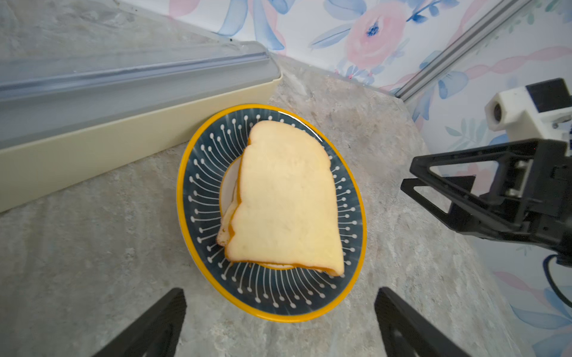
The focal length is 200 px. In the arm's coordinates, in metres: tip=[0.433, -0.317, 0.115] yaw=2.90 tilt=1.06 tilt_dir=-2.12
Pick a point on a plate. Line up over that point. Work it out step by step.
Plate: at (283, 295)
Going straight down, the gripper lands at: (240, 297)
Gap right in the image ~ 0.041 m
Gap up in the image ~ 0.002 m
Image right, in the arm's axes = (cos(yaw), sin(yaw)) = (cos(2.90), sin(2.90)) = (-0.971, 0.239)
Image up, in the arm's axes = (-sin(yaw), cos(yaw)) = (-0.239, -0.971)
Move = gap right * image right + gap up * image up = 0.041 * (-0.971, 0.239) + 0.002 * (-0.239, -0.971) = (-0.040, 0.008) m
Goal = tip + move = (0.433, -0.317) + (-0.040, 0.008) = (0.393, -0.309) m
Distance to move = sqrt((-0.040)**2 + 0.008**2) = 0.041 m
Already lined up (within 0.02 m)? 0.041 >= 0.02, so no
